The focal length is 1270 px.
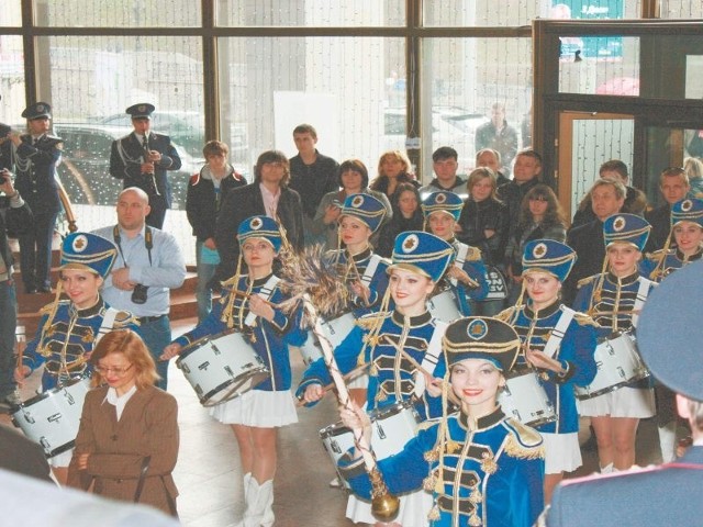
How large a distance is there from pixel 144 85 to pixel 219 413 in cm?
696

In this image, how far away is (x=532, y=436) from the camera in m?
4.13

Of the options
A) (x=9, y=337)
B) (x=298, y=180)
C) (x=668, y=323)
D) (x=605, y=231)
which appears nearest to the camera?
(x=668, y=323)

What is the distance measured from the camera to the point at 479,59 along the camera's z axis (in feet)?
36.7

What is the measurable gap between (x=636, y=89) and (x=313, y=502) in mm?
4286

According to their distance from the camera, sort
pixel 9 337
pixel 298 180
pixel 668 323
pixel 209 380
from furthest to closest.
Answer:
pixel 298 180
pixel 9 337
pixel 209 380
pixel 668 323

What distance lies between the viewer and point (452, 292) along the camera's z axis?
7.82 metres

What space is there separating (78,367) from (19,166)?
5457 mm

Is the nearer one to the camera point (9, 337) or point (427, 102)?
point (9, 337)

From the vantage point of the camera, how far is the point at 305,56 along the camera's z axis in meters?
11.9

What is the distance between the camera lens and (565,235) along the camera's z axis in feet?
28.6

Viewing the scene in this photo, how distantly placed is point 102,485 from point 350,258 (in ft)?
9.05

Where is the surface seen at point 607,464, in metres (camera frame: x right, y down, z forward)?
(1.34, 1.06, 6.66)

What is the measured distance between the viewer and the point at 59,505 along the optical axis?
1073mm

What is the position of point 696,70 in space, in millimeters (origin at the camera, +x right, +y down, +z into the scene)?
(2434, -1358, 8953)

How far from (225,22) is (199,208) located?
8.46ft

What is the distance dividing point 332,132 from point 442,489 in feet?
26.1

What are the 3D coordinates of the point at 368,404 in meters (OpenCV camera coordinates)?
(0.07, 0.61, 5.46)

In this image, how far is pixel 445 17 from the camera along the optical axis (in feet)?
37.2

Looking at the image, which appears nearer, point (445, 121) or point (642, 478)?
point (642, 478)

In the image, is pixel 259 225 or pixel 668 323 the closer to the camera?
pixel 668 323

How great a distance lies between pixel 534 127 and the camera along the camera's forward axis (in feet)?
33.1

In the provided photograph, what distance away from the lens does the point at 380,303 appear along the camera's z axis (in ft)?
23.0
